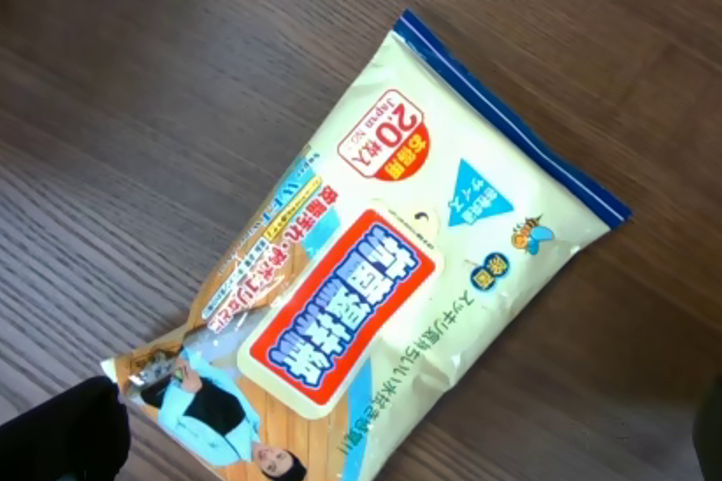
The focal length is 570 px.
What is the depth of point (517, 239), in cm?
25.7
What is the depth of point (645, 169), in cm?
27.7
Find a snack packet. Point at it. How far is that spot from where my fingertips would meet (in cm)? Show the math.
Where the fingertips would meet: at (406, 408), depth ~ 9.5 cm
Snack packet: at (429, 215), depth ~ 25.5 cm
Ahead = object depth - fingertip depth = 25.5 - 9.5 = 16.0 cm
Right of the fingertips ~ 0.9 cm
Down from the fingertips ~ -3.0 cm
Straight-line distance = sqrt(ahead**2 + right**2 + down**2) = sqrt(16.0**2 + 0.9**2 + (-3.0)**2) = 16.3 cm
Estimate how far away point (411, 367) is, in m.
0.257
